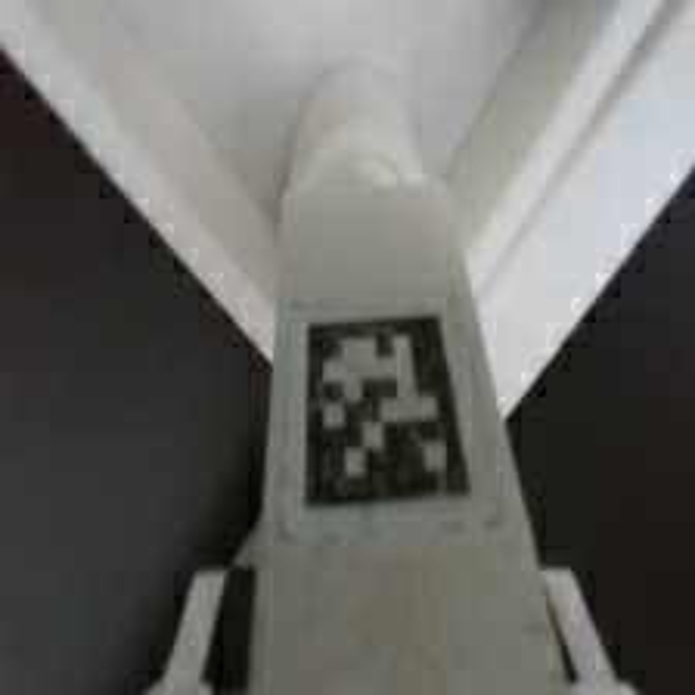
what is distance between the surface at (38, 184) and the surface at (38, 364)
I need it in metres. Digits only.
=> 0.032
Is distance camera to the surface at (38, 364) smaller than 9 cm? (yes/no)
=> no
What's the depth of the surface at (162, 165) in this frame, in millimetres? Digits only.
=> 111
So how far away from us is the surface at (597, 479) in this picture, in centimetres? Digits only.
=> 17.2
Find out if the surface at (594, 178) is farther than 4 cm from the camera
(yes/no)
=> yes
